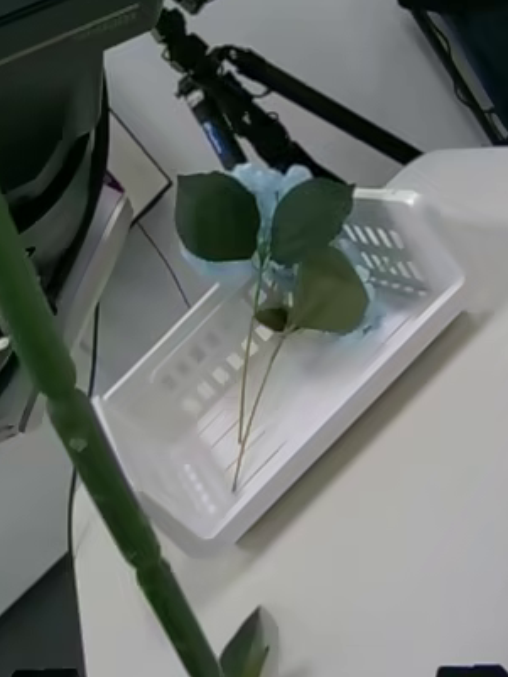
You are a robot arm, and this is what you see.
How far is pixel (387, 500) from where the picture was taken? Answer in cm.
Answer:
51.0
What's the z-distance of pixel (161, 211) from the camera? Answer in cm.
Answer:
216.4
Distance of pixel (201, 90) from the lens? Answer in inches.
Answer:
43.3
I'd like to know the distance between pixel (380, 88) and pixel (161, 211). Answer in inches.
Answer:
37.3
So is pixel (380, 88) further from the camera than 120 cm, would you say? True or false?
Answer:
True.
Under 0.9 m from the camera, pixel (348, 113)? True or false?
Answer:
False.
